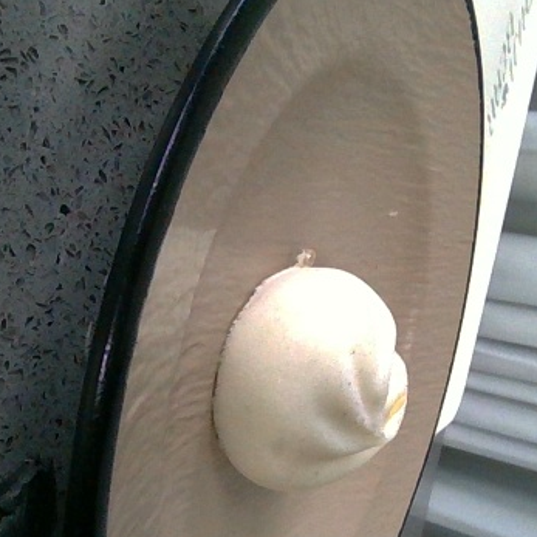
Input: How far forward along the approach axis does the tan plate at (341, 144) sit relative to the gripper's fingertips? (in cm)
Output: 10.2 cm
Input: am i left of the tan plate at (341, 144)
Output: Yes
